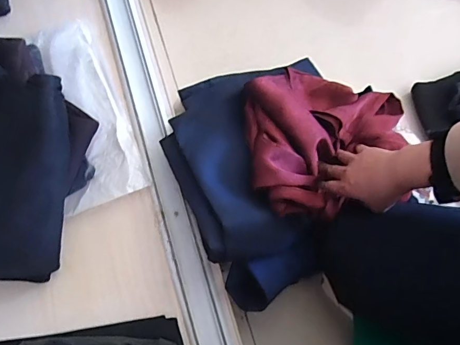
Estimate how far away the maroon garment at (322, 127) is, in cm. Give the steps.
Edge pixels: (247, 142), (406, 142)
Actual size ≈ 24.7 cm
Size in the image = 406 - 247 = 159 px
Focal length ≈ 390 px
Distance = focal length × actual size / size in the image = 390 × 24.7 / 159 = 60.6 cm
